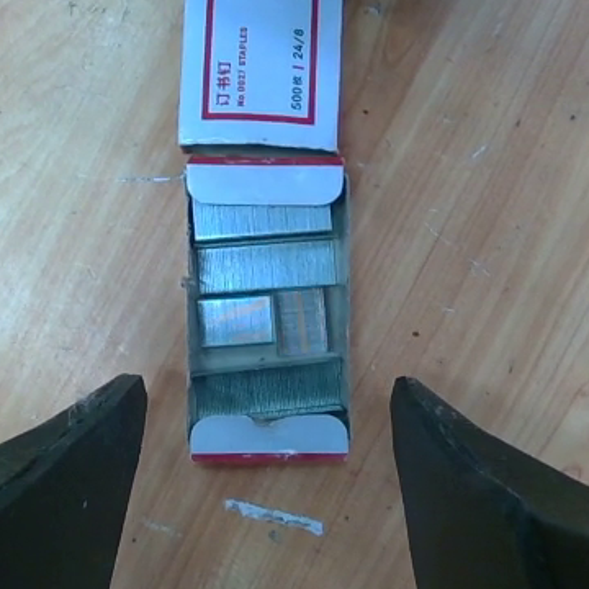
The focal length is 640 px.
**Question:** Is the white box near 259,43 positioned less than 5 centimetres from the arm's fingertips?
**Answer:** nope

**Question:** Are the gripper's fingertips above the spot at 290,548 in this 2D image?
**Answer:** yep

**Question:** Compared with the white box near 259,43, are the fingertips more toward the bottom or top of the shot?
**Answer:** bottom

